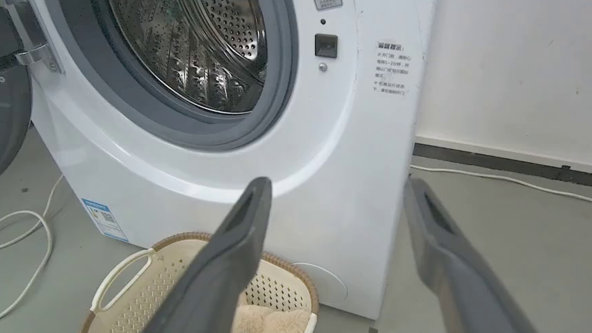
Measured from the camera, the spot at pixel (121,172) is 59.7 centimetres away.
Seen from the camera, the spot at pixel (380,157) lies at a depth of 37.4 centimetres.
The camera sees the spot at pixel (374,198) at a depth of 40.9 centimetres.
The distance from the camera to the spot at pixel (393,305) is 61.5 centimetres.
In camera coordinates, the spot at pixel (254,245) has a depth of 9.5 centimetres.
